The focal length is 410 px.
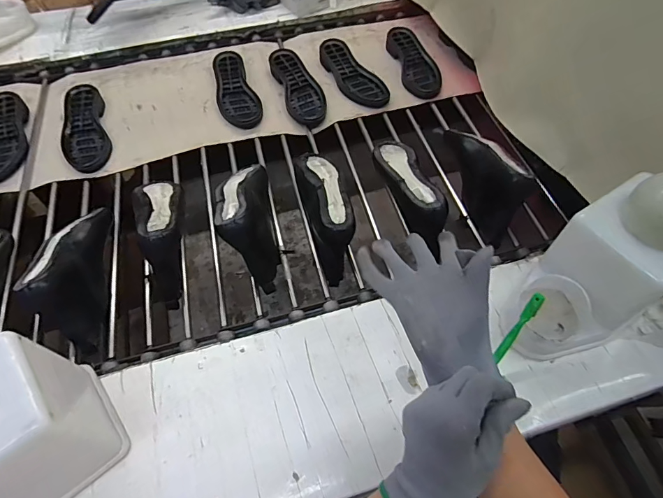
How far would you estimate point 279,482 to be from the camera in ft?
1.596

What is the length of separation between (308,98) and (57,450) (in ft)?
2.553

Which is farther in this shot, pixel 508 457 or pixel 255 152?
pixel 255 152

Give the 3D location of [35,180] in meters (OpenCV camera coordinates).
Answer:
(-0.582, -0.136, 0.813)

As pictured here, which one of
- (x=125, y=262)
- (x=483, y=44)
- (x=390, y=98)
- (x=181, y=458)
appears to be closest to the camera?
(x=181, y=458)

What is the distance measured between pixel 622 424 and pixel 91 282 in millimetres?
1423

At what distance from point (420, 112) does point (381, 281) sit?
0.607 m

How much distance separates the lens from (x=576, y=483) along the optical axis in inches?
36.96

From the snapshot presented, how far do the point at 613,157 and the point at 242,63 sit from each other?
2.630ft

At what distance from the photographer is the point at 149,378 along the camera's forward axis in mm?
557

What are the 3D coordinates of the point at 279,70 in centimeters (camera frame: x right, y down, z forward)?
(-12.1, -41.8, 95.6)

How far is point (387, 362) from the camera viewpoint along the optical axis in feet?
1.844

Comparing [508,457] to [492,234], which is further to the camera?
[492,234]

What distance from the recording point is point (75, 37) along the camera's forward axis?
1.056 meters

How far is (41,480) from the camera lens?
16.56 inches

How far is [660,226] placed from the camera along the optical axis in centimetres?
45.1

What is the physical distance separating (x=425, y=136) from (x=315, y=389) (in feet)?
1.897

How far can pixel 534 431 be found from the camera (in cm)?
50.9

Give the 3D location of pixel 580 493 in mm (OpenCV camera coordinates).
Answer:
(579, 567, 928)

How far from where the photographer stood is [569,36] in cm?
68.9

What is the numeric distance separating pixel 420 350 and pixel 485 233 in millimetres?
422

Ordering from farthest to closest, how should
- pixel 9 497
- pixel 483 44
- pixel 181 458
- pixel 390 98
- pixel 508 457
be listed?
pixel 390 98, pixel 483 44, pixel 181 458, pixel 9 497, pixel 508 457
